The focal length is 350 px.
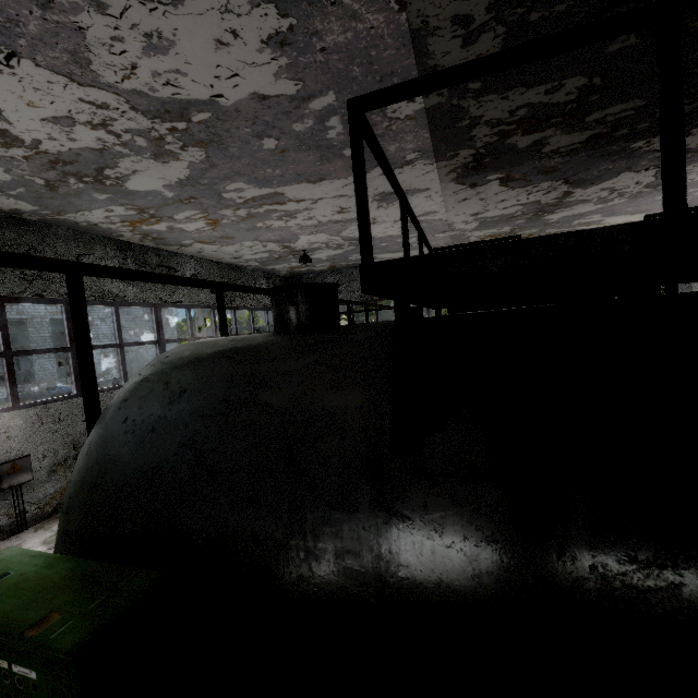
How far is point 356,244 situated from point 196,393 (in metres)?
11.8

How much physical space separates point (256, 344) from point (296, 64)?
348 cm

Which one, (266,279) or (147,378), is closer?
(147,378)

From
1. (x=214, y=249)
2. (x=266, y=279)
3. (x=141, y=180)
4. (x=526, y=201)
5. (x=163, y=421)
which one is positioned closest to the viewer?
(x=163, y=421)

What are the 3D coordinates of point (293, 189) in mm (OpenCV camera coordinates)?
(-1229, -3566, 7789)

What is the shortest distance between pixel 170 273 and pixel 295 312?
34.0 ft

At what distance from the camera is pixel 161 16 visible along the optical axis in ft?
11.2

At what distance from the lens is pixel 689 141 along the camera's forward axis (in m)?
7.24

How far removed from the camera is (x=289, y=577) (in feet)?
6.43

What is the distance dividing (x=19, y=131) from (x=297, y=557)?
267 inches

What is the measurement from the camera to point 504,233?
14117 millimetres

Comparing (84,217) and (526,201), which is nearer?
(84,217)

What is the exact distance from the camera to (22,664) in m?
1.62

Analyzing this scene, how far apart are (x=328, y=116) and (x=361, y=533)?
562 cm

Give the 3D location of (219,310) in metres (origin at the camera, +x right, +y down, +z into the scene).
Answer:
(-1.93, -0.58, 5.21)

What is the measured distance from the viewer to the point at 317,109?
5062 millimetres

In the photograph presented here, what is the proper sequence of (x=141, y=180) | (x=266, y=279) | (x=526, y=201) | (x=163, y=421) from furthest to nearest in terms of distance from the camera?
(x=266, y=279)
(x=526, y=201)
(x=141, y=180)
(x=163, y=421)

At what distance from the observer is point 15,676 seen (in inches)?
64.7

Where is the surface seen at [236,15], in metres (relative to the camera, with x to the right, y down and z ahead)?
(-1.12, -3.32, 3.47)

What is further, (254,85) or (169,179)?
(169,179)

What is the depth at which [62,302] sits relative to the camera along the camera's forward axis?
8.66 metres

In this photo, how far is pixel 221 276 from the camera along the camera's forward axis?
47.2 feet

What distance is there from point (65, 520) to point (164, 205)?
7.42m
